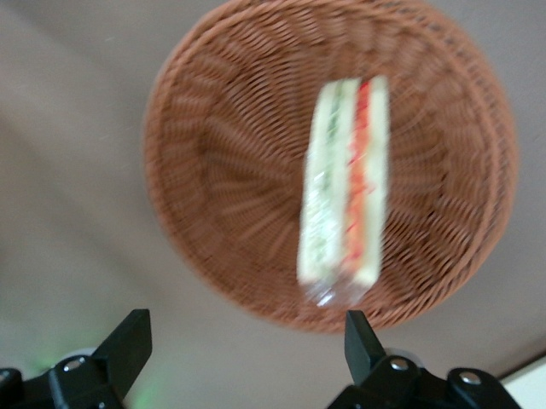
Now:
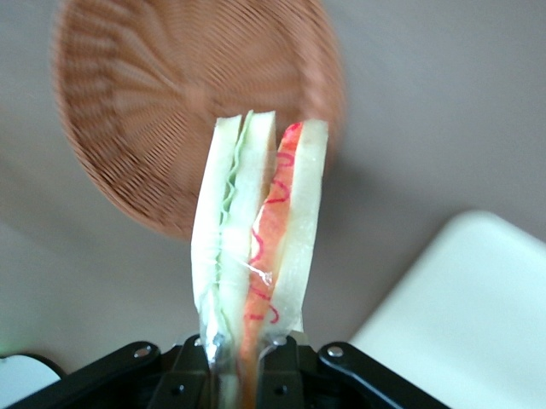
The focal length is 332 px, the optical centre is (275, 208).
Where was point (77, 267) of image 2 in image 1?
[139, 307]
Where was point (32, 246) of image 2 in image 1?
[92, 281]
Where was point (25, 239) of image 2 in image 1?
[84, 273]
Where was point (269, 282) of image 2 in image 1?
moved
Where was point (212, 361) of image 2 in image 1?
on the gripper
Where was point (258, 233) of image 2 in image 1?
moved
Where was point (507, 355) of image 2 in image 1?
out of view
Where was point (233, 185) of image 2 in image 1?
moved
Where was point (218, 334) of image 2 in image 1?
moved
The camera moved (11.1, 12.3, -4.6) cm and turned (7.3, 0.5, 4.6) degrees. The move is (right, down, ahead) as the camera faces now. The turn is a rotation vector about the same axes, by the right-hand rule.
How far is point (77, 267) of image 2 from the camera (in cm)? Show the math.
In image 1: (139, 307)
Lens distortion: small
With the camera's turn undone = (139, 307) rotated by (-7.3, -0.5, -4.6) degrees = (139, 367)
Shift in y = 367 − 267 = 100 px
Pixels from centre = 367 − 208 = 159 px
Depth = (focal length × move down − pixels from centre × move ahead) / shift = (332 × 12.3 − 159 × (-4.6)) / 100 = (4083.6 − (-731.4)) / 100 = 4815 / 100 = 48.1 cm
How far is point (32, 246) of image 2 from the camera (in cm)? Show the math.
In image 1: (92, 281)
Lens distortion: small
With the camera's turn undone = (92, 281) rotated by (-7.3, -0.5, -4.6) degrees = (89, 343)
Shift in y = 343 − 246 = 97 px
Pixels from centre = 343 − 208 = 135 px
Depth = (focal length × move down − pixels from centre × move ahead) / shift = (332 × 12.3 − 135 × (-4.6)) / 97 = (4083.6 − (-621)) / 97 = 4704.6 / 97 = 48.5 cm
